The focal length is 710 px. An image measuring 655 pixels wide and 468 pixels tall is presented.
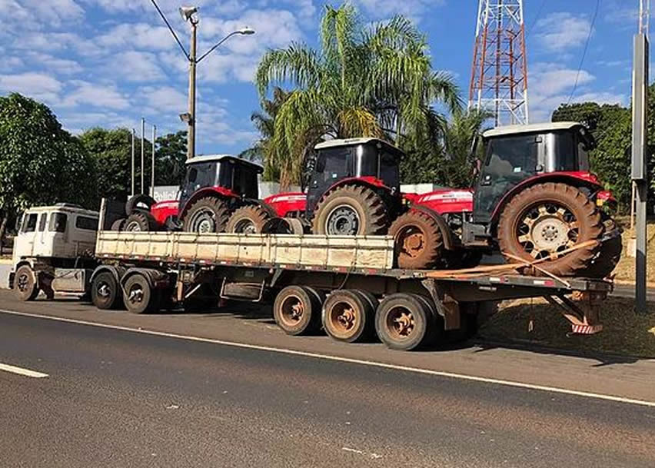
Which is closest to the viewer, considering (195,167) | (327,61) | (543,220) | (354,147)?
(543,220)

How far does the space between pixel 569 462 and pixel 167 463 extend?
9.91 ft

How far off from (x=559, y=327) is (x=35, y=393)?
9.09 m

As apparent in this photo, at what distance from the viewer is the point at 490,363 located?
9.95 metres

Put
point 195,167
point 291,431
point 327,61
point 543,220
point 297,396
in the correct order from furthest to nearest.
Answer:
point 327,61 → point 195,167 → point 543,220 → point 297,396 → point 291,431

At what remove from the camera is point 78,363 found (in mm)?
9016

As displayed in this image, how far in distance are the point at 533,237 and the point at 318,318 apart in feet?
13.3

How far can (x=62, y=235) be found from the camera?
1848 centimetres

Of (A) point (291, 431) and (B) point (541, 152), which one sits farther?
(B) point (541, 152)

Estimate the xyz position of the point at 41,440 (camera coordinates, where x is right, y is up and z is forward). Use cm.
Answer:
(-231, -167, 571)

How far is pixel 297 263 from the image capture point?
12.4 metres

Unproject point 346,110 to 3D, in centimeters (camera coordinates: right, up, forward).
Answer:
(56, 370, 2112)

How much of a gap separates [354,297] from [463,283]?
1859 mm

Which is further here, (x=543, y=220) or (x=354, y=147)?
(x=354, y=147)

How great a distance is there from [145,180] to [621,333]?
51095 mm

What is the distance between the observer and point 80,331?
1218cm

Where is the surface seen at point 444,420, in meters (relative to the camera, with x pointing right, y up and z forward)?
(1.08, -1.72, 6.52)

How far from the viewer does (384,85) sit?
70.8ft

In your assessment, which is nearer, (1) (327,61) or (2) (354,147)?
(2) (354,147)

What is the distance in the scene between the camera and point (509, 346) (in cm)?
1188

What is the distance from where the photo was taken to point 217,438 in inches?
228

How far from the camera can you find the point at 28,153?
25203 millimetres

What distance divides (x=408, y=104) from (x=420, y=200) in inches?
351
